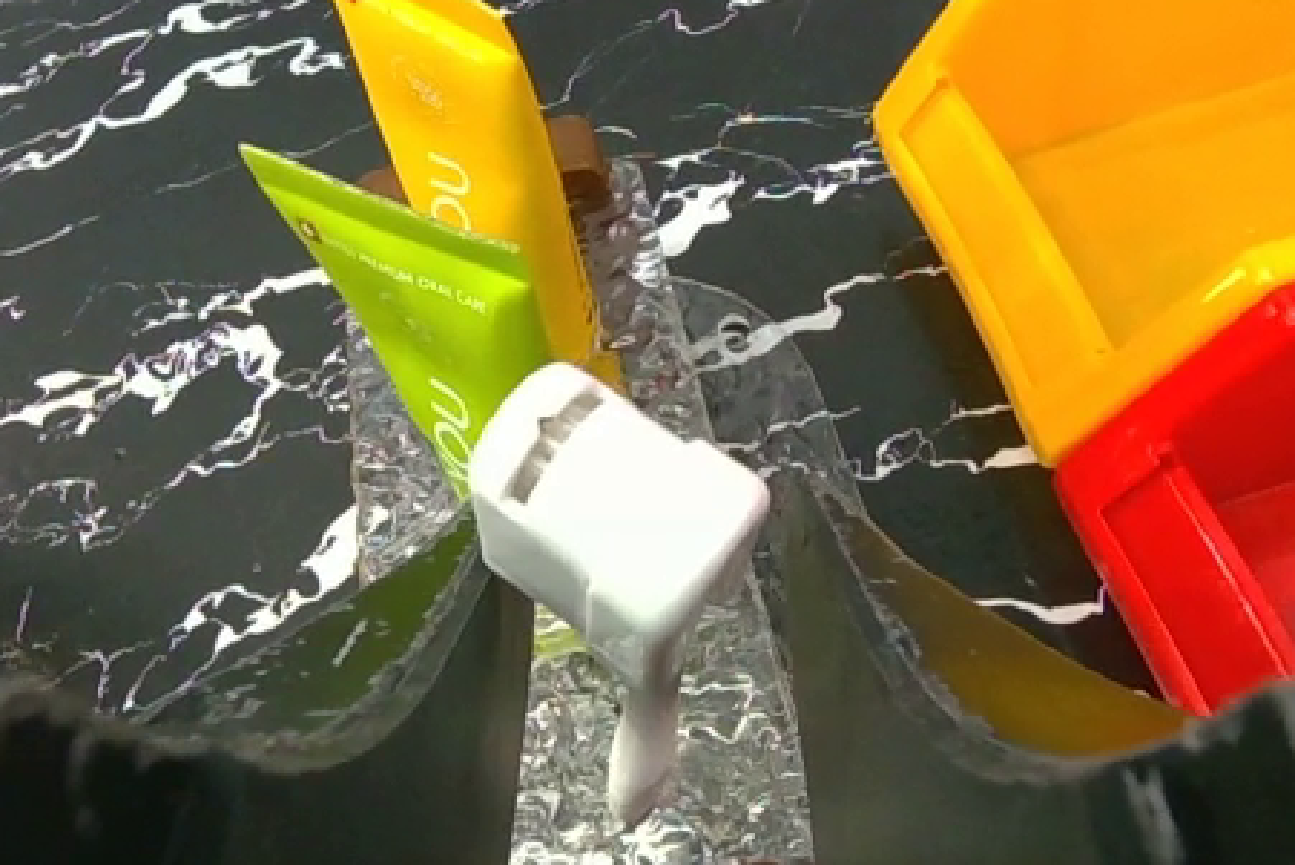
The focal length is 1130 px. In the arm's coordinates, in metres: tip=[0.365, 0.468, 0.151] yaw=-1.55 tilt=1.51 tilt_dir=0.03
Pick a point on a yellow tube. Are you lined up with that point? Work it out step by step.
Yellow tube: pixel (440, 61)
Spot straight below the gripper: (722, 677)
Error right in the image ~ -0.033 m
Error up in the image ~ 0.071 m
Image right, in the arm's axes = (cos(yaw), sin(yaw)) = (cos(-1.55), sin(-1.55)) = (0.021, -1.000)
Image up, in the arm's axes = (-sin(yaw), cos(yaw)) = (1.000, 0.021)
Move = error right * image right + error up * image up = -0.033 * (0.021, -1.000) + 0.071 * (1.000, 0.021) = (0.070, 0.034) m
Target = tip + move = (0.365, 0.468) + (0.070, 0.034) = (0.435, 0.502) m
Distance to move = sqrt(0.070**2 + 0.034**2) = 0.078 m
Lined up (within 0.02 m)? 0.078 >= 0.02, so no
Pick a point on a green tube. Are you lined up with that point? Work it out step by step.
Green tube: pixel (446, 303)
Spot straight below the gripper: (722, 677)
Error right in the image ~ -0.026 m
Error up in the image ~ 0.022 m
Image right, in the arm's axes = (cos(yaw), sin(yaw)) = (cos(-1.55), sin(-1.55)) = (0.021, -1.000)
Image up, in the arm's axes = (-sin(yaw), cos(yaw)) = (1.000, 0.021)
Move = error right * image right + error up * image up = -0.026 * (0.021, -1.000) + 0.022 * (1.000, 0.021) = (0.021, 0.026) m
Target = tip + move = (0.365, 0.468) + (0.021, 0.026) = (0.386, 0.494) m
Distance to move = sqrt(0.021**2 + 0.026**2) = 0.033 m
Lined up (within 0.02 m)? 0.033 >= 0.02, so no
